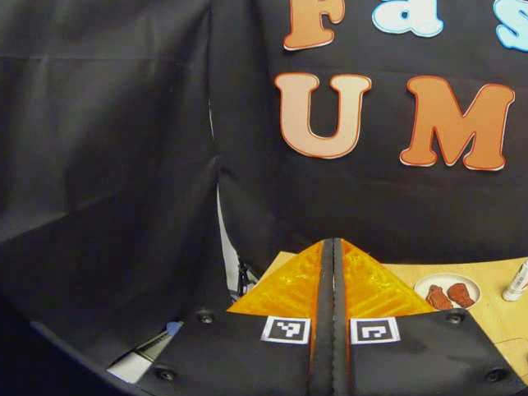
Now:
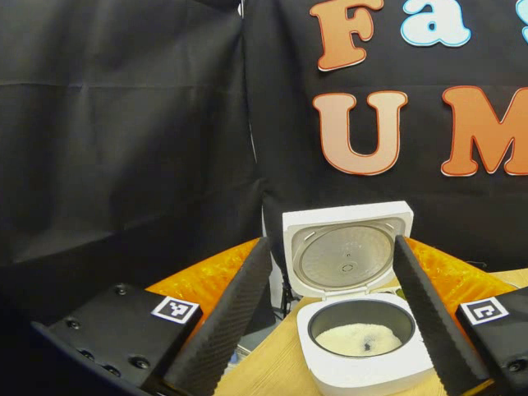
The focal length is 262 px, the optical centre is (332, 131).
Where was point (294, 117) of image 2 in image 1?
[255, 95]
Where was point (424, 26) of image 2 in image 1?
[397, 14]
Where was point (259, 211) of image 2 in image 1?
[214, 190]
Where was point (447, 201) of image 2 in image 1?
[405, 190]
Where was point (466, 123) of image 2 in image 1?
[429, 114]
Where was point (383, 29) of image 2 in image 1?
[355, 13]
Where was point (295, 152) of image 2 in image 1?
[252, 132]
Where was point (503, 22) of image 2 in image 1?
[478, 18]
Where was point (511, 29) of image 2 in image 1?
[485, 26]
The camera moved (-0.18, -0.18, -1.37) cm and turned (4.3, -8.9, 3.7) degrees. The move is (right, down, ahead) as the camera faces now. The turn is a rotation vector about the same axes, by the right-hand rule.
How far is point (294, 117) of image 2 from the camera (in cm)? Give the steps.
In image 1: (255, 95)
Lens distortion: too large to triangulate
Depth ≈ 93.1 cm
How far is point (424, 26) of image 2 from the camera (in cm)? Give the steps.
In image 1: (397, 14)
Lens distortion: too large to triangulate
Depth ≈ 73.0 cm
